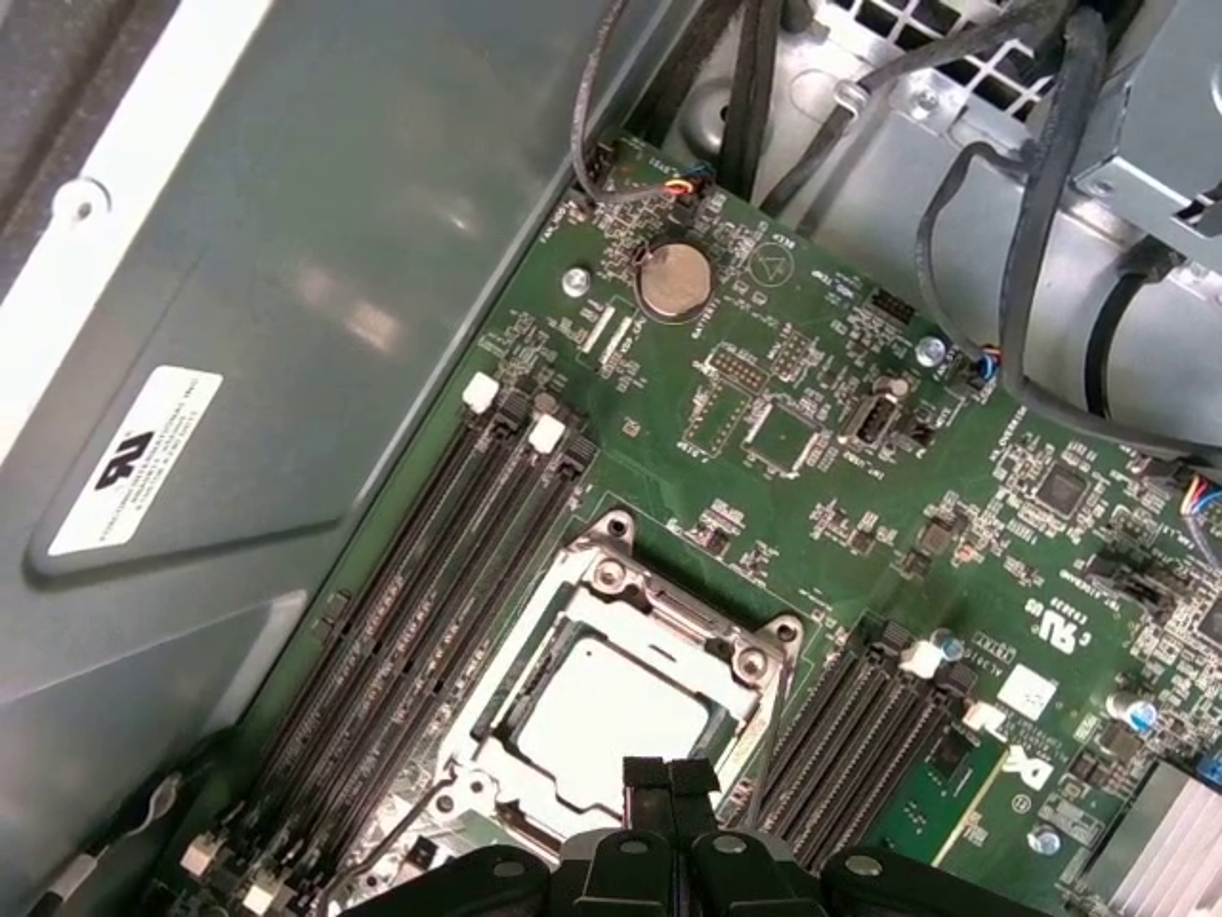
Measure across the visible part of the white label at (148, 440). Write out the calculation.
Actual size ≈ 3.0 cm
Edges: (86, 549), (190, 368)
Size in the image = √((190 − 86)² + (549 − 368)²) = 209 px
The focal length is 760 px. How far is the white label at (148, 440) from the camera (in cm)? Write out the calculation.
Depth = focal length × actual size / size in the image = 760 × 3.0 / 209 = 10.9 cm
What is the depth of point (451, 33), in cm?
11.7
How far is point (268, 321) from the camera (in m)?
0.117
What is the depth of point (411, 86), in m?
0.115
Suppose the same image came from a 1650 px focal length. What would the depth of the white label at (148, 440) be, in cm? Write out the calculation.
Depth = focal length × actual size / size in the image = 1650 × 3.0 / 209 = 23.7 cm
